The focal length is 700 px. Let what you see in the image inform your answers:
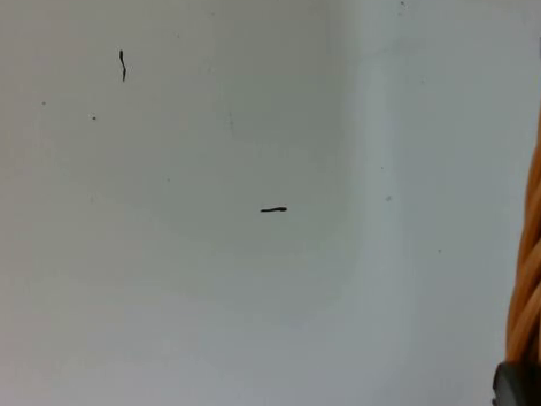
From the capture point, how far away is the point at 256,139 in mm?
350

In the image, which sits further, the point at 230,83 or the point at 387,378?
the point at 387,378

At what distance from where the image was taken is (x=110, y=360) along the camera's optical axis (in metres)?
0.338

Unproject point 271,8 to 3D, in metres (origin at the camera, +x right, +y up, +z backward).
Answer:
(0.001, 0.094, -0.344)

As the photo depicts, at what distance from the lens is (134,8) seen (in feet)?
1.055

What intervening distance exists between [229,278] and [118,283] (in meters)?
0.054

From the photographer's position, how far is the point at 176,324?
1.140ft

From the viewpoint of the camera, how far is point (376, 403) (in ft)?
1.298

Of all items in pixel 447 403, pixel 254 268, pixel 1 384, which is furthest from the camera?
pixel 447 403

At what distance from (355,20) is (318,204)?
0.096 metres

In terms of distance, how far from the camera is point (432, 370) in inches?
16.01

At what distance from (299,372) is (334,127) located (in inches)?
5.18

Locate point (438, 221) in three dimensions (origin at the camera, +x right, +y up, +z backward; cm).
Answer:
(9.5, -1.0, -39.5)

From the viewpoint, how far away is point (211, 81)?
33.8cm

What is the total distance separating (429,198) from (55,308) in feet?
0.669

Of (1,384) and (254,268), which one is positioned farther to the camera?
(254,268)

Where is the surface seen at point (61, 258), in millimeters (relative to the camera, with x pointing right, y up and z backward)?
(-95, -25, -324)

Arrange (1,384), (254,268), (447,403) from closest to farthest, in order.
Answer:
(1,384)
(254,268)
(447,403)

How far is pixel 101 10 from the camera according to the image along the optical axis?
317 mm

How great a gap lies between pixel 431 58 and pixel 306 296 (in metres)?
0.145

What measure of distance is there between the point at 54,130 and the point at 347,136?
0.145 metres

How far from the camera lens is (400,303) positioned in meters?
0.393
